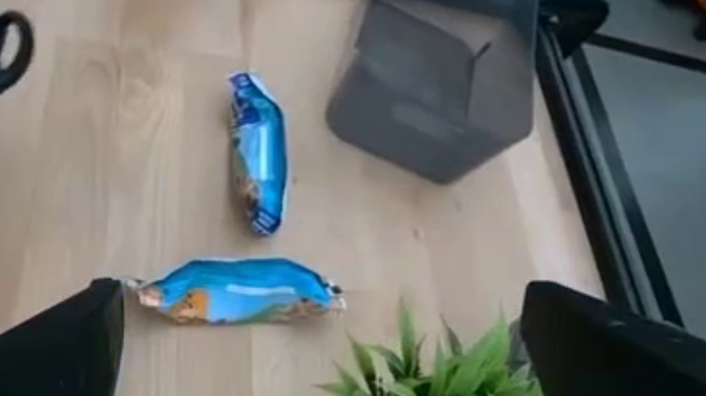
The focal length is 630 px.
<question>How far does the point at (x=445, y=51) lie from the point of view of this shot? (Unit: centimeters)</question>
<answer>59.9 cm</answer>
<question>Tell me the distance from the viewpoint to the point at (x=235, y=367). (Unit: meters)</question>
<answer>0.375 m</answer>
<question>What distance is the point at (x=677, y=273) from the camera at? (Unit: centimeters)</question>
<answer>191.2 cm</answer>
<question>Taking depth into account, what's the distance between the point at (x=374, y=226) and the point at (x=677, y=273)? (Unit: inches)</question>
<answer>67.2 in</answer>
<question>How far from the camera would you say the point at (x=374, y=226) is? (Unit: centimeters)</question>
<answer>47.1 cm</answer>
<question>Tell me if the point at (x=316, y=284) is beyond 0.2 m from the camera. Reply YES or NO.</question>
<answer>YES</answer>
